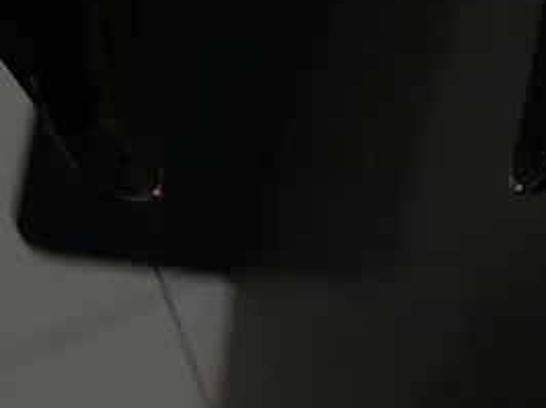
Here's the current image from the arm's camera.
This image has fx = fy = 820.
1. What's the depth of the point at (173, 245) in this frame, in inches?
32.0 inches
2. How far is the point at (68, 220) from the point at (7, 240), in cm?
5.9 centimeters
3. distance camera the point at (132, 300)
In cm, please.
80.9 centimeters
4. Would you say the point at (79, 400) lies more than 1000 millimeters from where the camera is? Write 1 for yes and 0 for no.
0
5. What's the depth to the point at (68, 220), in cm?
76.4 centimeters
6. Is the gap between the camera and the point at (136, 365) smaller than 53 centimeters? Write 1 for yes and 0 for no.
0
